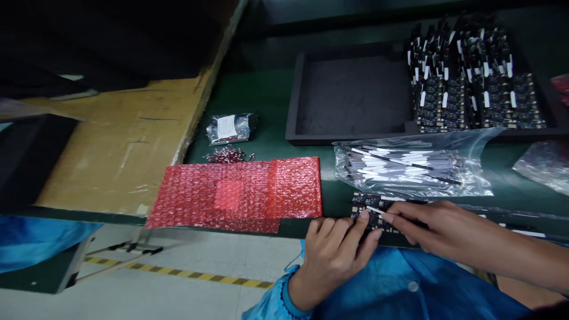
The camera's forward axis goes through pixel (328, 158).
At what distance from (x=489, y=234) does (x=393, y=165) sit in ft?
0.49

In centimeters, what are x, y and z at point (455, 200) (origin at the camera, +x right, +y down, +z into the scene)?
(20.6, 9.0, 22.5)

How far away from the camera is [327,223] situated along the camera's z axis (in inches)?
8.09

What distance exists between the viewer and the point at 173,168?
0.26 metres

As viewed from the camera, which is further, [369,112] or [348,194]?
[369,112]

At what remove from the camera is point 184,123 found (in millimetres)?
320

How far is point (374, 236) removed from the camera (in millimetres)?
197

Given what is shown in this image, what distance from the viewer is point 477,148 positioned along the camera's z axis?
0.747 ft

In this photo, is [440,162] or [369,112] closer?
[440,162]

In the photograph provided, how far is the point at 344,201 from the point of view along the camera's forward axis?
0.807 feet

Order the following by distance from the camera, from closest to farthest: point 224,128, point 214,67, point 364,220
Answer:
point 364,220 → point 224,128 → point 214,67

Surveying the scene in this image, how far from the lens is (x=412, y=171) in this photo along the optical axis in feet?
0.80

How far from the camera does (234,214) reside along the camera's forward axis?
261 mm

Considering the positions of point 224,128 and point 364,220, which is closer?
point 364,220

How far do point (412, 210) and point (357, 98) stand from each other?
0.912ft

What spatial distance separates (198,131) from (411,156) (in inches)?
18.93

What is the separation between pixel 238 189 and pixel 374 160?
26.9cm

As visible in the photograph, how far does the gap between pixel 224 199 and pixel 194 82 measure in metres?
0.40

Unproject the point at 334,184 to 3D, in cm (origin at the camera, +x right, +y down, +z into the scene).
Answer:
(1.1, 6.2, 25.6)

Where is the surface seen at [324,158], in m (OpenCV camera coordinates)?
(-0.009, 0.000, 0.273)

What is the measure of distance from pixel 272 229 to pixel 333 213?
0.12 m

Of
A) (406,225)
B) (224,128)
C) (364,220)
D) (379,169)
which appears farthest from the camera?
(224,128)

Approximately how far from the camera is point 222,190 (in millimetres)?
272
